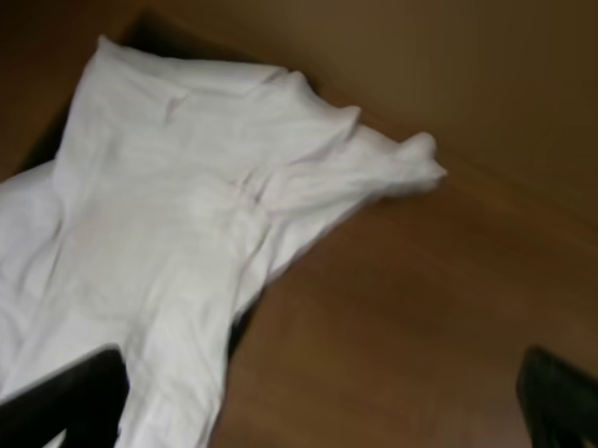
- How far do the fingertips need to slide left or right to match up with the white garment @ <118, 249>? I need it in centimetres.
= 17.4 to the left
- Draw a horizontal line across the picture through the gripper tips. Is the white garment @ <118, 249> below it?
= no
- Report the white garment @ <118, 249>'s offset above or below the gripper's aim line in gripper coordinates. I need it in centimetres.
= 9.6 down
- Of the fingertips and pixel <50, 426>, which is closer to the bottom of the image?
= pixel <50, 426>
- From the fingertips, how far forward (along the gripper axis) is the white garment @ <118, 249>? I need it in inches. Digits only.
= 8.8
